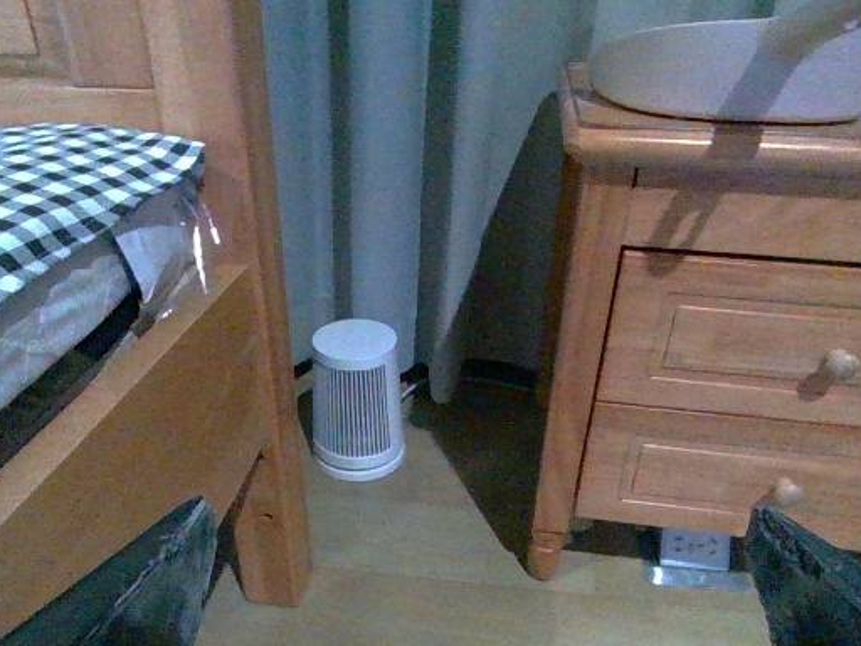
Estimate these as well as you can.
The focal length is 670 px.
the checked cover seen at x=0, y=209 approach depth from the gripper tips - 0.23m.
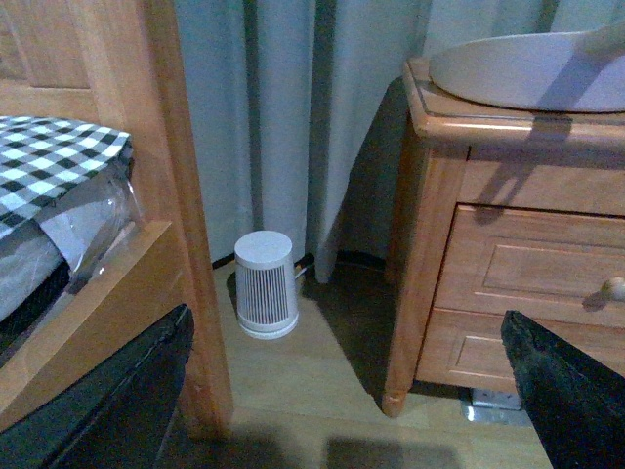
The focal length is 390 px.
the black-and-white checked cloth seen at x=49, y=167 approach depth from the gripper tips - 0.19m.
